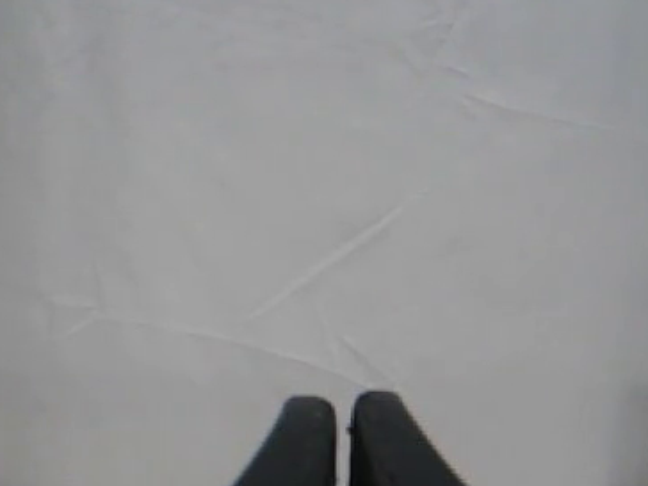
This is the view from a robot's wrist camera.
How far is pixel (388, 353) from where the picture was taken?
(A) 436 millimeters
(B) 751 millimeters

(B) 751 millimeters

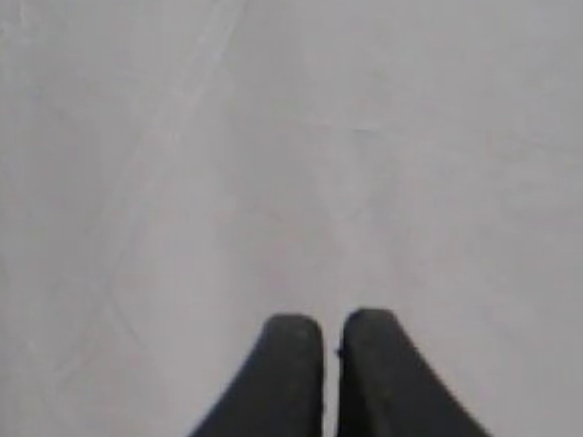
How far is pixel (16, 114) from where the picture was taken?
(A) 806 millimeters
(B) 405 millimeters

(A) 806 millimeters

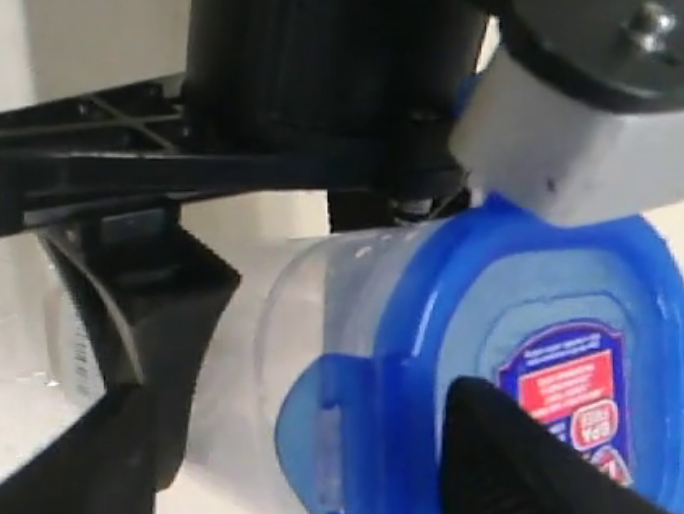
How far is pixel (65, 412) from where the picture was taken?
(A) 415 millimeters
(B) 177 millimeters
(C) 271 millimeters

(C) 271 millimeters

